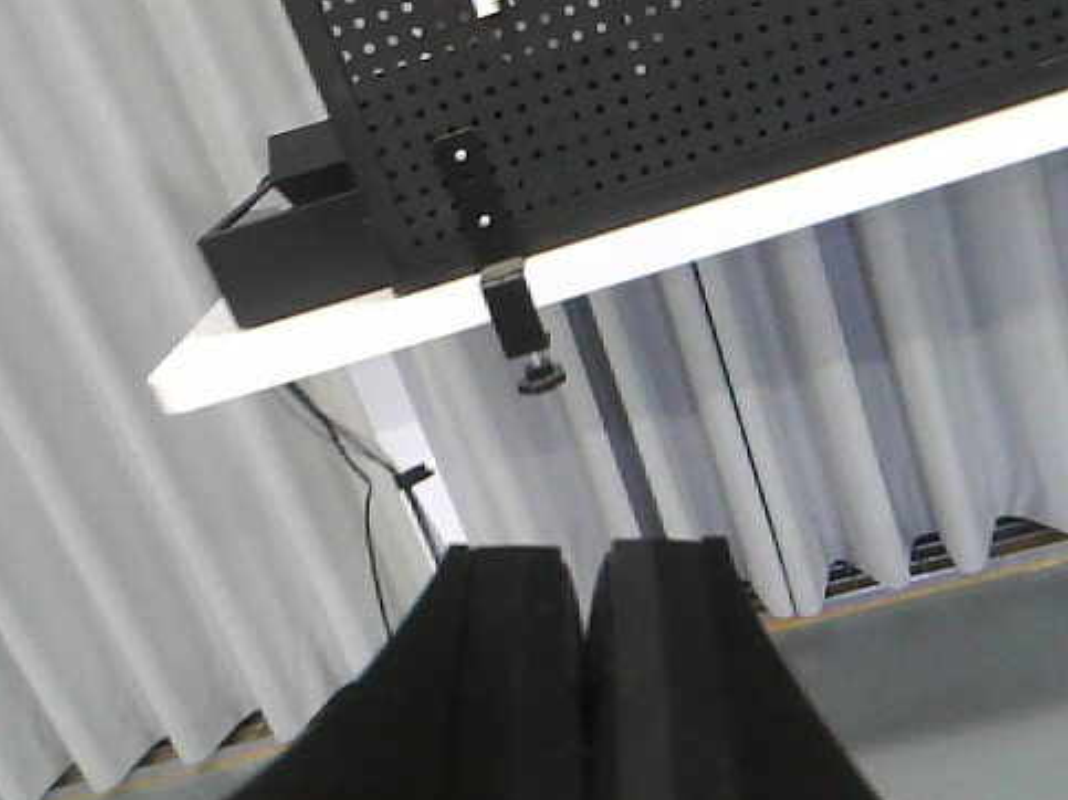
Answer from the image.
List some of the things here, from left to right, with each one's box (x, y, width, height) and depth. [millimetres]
- black box: [199, 188, 188, 139], 765 mm
- black clamp: [433, 128, 133, 268], 710 mm

